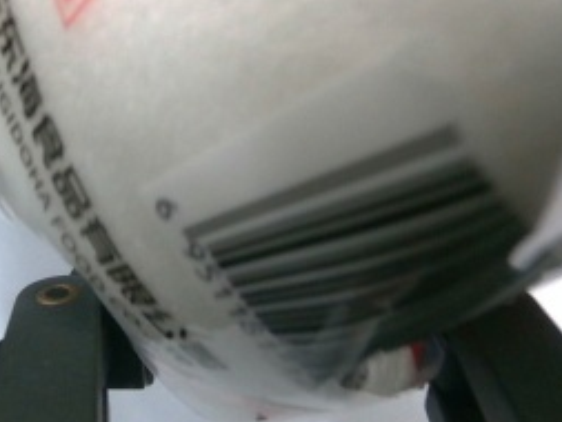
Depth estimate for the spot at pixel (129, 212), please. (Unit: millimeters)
49

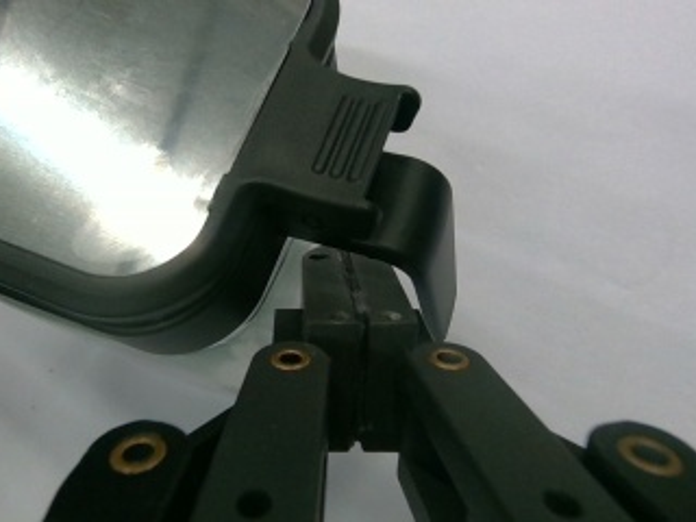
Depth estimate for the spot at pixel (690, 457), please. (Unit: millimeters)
56

